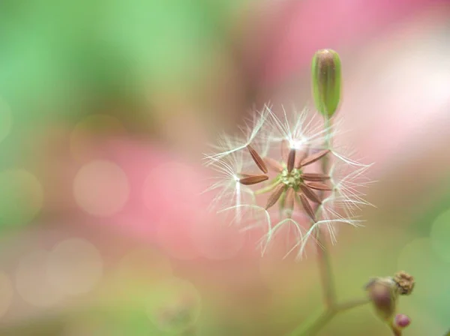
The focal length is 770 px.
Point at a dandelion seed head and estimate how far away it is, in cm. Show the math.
Position in the image: (288, 178)
Edge pixels: (205, 156), (369, 204)
Size in the image = sqrt((369 - 205)**2 + (204 - 156)**2) = 171 px
Physical size ~ 1.1 cm
Depth = focal length * physical size / size in the image = 770 * 1.1 / 171 = 5.0 cm
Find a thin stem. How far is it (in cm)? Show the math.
Position in the image: (322, 243)
Edge pixels: (325, 118), (328, 307)
Size in the image = sqrt((328 - 325)**2 + (307 - 118)**2) = 189 px
Physical size ~ 1.3 cm
Depth = focal length * physical size / size in the image = 770 * 1.3 / 189 = 5.3 cm
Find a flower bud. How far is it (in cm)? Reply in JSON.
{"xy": [326, 81], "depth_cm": 4.7}
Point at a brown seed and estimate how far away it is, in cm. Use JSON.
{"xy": [314, 157], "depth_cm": 4.6}
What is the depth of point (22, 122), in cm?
7.5
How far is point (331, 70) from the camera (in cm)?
4.7
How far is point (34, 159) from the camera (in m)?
0.08
